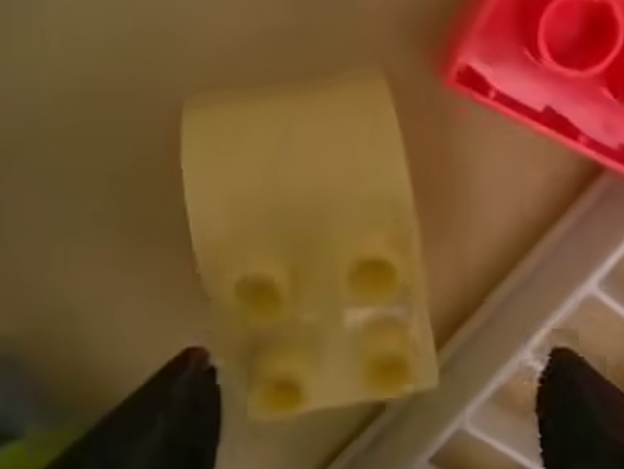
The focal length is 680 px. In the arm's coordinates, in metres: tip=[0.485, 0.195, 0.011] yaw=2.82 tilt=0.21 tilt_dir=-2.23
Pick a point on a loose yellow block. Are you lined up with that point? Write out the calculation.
Loose yellow block: at (301, 239)
Going straight down, the gripper lands at: (372, 353)
Error right in the image: about -0.010 m
Error up in the image: about 0.019 m
Image right, in the arm's axes = (cos(yaw), sin(yaw)) = (cos(2.82), sin(2.82)) = (-0.949, 0.316)
Image up, in the arm's axes = (-sin(yaw), cos(yaw)) = (-0.316, -0.949)
Move = error right * image right + error up * image up = -0.010 * (-0.949, 0.316) + 0.019 * (-0.316, -0.949) = (0.003, -0.021) m
Goal = tip + move = (0.485, 0.195) + (0.003, -0.021) = (0.488, 0.174) m
Length of the move = sqrt(0.003^2 + (-0.021)^2) = 0.021 m
Lined up (within 0.02 m)? 0.021 >= 0.02, so no
